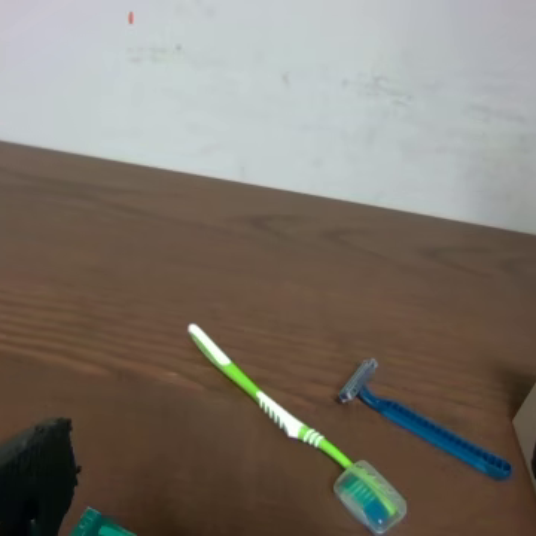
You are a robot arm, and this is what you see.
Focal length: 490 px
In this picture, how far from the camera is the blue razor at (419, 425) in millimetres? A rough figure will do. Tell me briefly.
Maybe 321mm.

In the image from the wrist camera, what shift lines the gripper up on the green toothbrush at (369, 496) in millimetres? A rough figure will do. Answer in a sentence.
Move 40mm right and 152mm down to align with the green toothbrush at (369, 496).

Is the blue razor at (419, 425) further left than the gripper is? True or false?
False

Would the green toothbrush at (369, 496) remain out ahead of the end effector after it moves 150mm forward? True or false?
False

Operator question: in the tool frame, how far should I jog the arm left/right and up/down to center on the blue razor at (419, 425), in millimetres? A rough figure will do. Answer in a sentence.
Aligning the claw with the blue razor at (419, 425) in gripper coordinates takes 82mm right and 162mm down.

